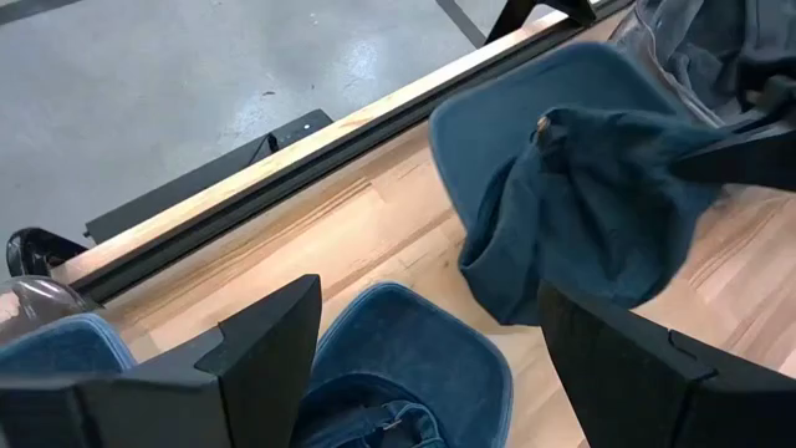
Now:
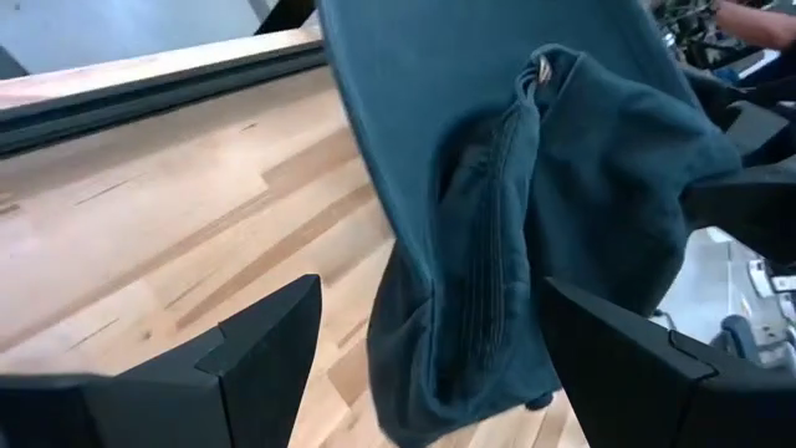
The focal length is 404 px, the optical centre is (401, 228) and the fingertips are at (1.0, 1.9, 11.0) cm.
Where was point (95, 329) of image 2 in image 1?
[417, 257]
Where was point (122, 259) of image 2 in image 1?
[426, 213]
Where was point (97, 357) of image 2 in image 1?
[419, 276]
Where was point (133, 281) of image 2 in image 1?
[434, 228]
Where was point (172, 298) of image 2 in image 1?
[457, 240]
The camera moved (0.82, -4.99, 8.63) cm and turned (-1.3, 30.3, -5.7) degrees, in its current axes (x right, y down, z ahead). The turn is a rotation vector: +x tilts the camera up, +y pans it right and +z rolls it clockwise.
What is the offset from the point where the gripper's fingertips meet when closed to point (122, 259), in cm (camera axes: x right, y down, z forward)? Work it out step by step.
Same point in image 1: (426, 213)
Lens distortion: small
Without the rotation = (426, 213) rotated by (1.3, -30.3, 5.7) degrees = (200, 192)
Shift in x = 200 - 122 = 78 px
Pixels from centre = 200 - 401 = -201 px
Depth = (focal length · move right - pixels from centre · move ahead) / shift = (404 · 0.82 - (-201) · 8.63) / 78 = (331.28 - (-1734.63)) / 78 = 2065.91 / 78 = 26.5 cm
Right of the camera ≈ -18.5 cm
Down from the camera ≈ 2.1 cm
From the fingertips = (right, down, depth) - fingertips = (-18.5, 2.1, 26.5) - (1.0, 1.9, 11.0) = (-19.5, 0.2, 15.5) cm
Between the fingers? no
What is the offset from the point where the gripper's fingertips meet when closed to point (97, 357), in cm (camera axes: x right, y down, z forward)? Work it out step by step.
Same point in image 1: (419, 276)
Lens distortion: small
Without the rotation = (419, 276) rotated by (1.3, -30.3, 5.7) degrees = (184, 262)
Shift in y = 262 - 357 = -95 px
Pixels from centre = 262 - 228 = 34 px
Depth = (focal length · move down - pixels from centre · move ahead) / shift = (404 · (-4.99) - 34 · 8.63) / (-95) = (-2015.96 - 293.42) / (-95) = -2309.38 / (-95) = 24.3 cm
Right of the camera ≈ -18.5 cm
Down from the camera ≈ 7.9 cm
From the fingertips = (right, down, depth) - fingertips = (-18.5, 7.9, 24.3) - (1.0, 1.9, 11.0) = (-19.5, 6.0, 13.3) cm
Between the fingers? no
